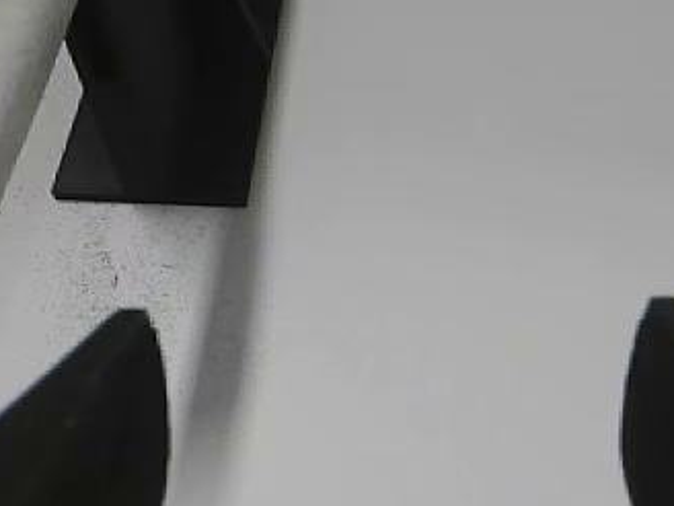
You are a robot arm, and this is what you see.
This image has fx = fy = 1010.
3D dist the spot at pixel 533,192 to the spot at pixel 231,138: 5 inches
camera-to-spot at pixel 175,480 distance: 14 inches
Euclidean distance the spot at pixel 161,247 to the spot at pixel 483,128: 6 inches
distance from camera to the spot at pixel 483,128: 17 inches
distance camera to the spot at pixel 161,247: 16 inches
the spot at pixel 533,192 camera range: 16 inches
